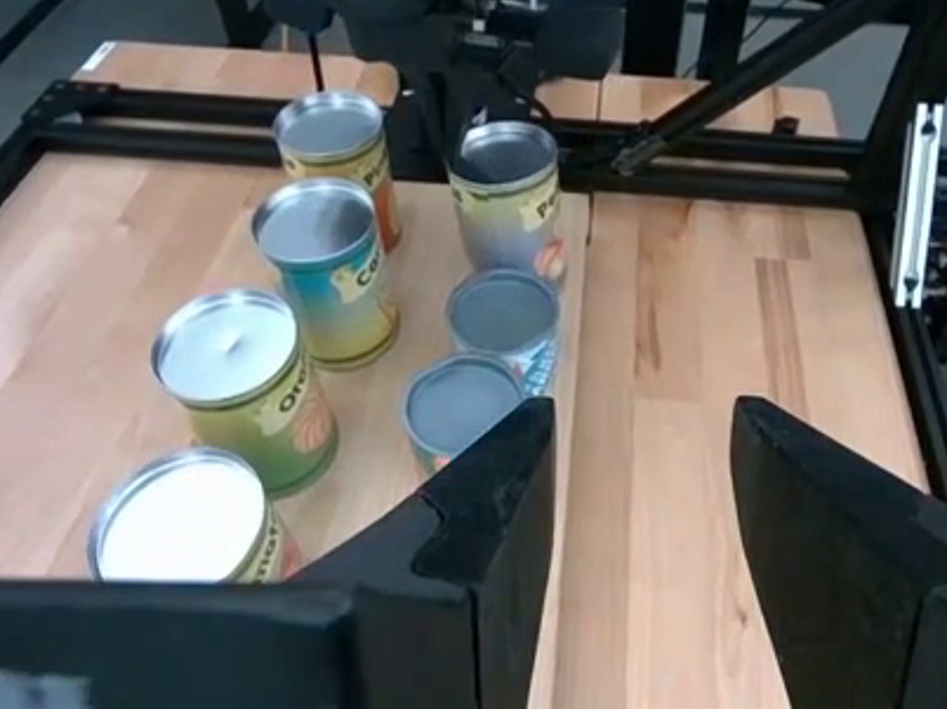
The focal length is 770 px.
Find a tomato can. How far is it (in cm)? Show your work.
Location: (189, 528)
Edge pixels: (97, 514), (276, 514)
Size in pixels = 276 − 97 = 179 px
True size ≈ 6.9 cm
Depth = focal length × true size ÷ size in pixels = 770 × 6.9 ÷ 179 = 29.7 cm
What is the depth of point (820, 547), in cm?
7.5
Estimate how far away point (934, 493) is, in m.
0.482
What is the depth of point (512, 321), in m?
0.436
